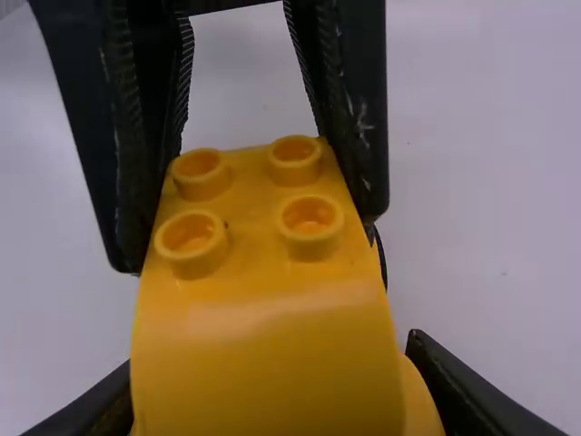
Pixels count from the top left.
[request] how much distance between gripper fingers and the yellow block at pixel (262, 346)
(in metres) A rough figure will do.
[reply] approx. 0.05 m
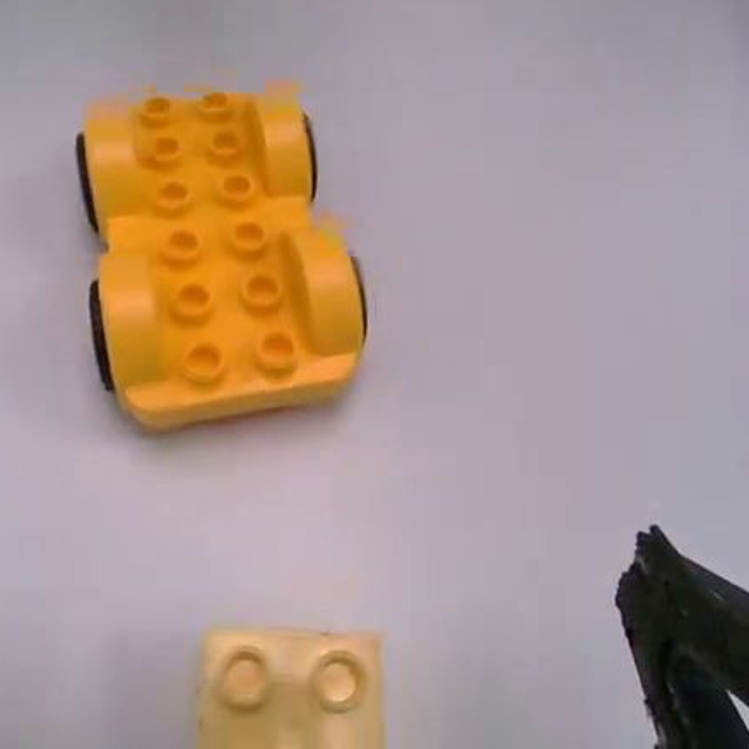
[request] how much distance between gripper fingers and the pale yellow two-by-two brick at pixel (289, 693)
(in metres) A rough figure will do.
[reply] approx. 0.03 m
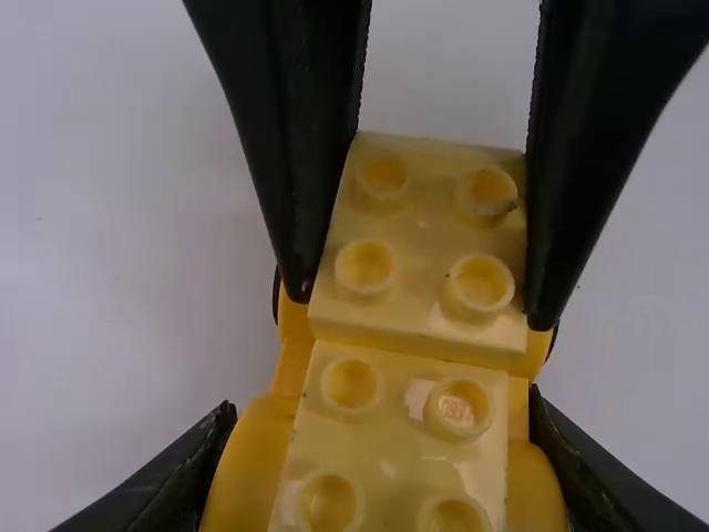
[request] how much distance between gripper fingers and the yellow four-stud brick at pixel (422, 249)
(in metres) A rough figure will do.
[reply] approx. 0.05 m
